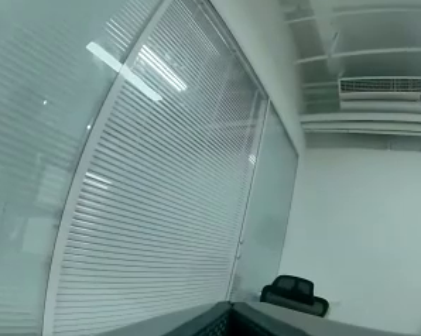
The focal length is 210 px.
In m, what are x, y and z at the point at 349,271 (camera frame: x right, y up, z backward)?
(1.377, -0.999, -1.689)

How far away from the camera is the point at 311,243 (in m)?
1.969

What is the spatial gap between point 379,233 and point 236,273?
63.65 inches

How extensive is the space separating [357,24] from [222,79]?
5.942 feet

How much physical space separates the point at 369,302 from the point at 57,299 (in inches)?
94.35

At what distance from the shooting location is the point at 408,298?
131.2 centimetres

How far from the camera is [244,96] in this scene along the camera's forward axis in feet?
4.481

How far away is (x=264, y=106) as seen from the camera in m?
1.584

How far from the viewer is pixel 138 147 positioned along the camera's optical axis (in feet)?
2.490

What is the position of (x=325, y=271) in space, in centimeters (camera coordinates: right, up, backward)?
(115.3, -102.1, -178.7)

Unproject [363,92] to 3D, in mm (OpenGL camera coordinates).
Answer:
(1468, 789, -1773)

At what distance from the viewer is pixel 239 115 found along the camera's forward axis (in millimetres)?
1308

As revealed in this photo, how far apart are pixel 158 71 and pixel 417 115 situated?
2.394 meters

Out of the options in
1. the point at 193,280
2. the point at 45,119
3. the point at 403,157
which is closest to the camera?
the point at 45,119

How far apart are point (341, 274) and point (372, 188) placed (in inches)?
39.65

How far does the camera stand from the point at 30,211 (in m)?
0.470

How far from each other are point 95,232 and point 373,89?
2430 mm

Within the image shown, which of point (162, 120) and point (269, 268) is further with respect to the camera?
point (269, 268)

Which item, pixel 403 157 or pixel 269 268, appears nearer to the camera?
pixel 269 268

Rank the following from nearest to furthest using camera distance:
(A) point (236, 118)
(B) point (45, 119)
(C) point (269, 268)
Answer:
(B) point (45, 119), (A) point (236, 118), (C) point (269, 268)

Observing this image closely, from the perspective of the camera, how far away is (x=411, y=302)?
1.280 metres

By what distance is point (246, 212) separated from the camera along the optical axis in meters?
1.377

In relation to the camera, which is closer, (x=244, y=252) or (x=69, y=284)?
(x=69, y=284)
